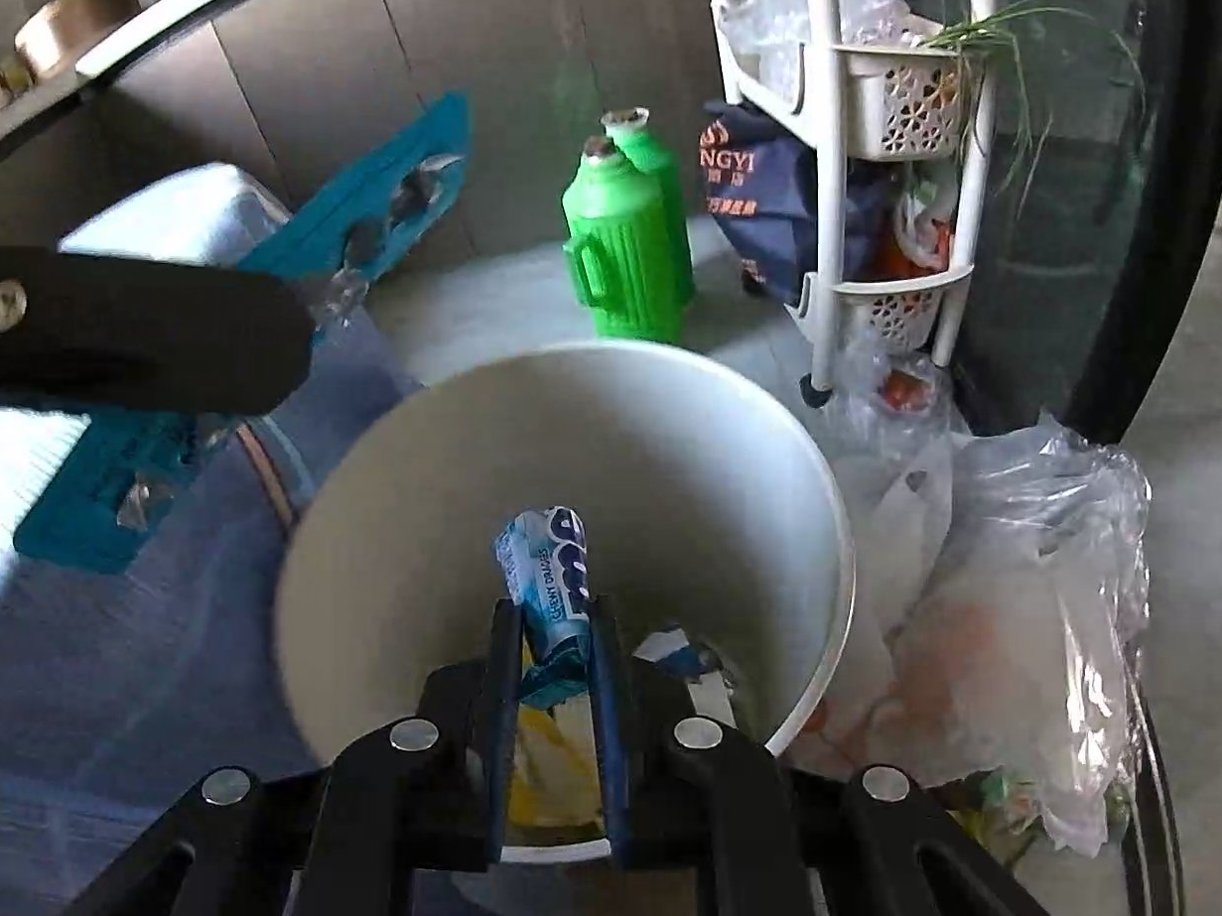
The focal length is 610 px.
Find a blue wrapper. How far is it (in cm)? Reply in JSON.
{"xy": [539, 549], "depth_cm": 13.0}
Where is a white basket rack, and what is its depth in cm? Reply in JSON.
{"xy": [854, 118], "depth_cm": 47.8}
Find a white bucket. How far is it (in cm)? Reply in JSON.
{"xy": [705, 494], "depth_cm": 27.0}
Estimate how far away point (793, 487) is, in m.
0.203
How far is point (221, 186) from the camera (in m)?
0.257
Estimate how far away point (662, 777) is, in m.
0.075
